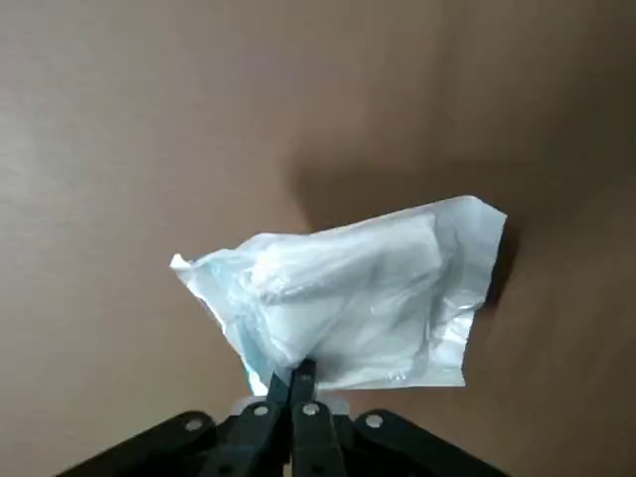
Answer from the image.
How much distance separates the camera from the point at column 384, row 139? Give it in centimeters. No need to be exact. 15
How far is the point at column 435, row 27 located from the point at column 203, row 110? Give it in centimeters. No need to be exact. 8
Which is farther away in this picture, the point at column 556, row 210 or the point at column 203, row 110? point at column 556, row 210
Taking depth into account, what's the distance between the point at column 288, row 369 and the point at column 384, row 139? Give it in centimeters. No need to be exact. 9
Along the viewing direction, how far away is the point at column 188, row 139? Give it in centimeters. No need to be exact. 14
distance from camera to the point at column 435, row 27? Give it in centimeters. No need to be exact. 13
